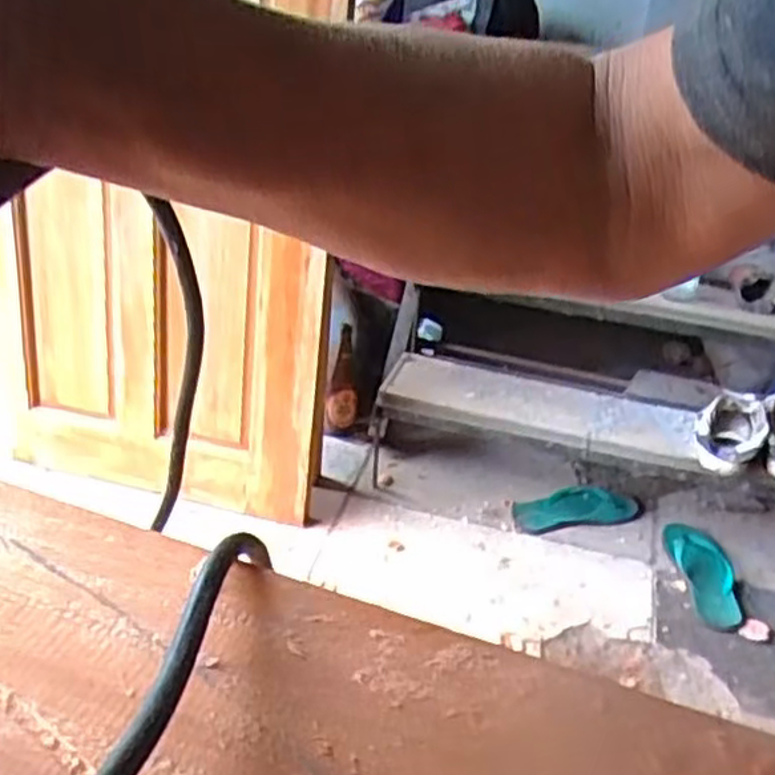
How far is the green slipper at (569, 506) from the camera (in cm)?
175.9
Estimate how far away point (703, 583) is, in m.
1.60
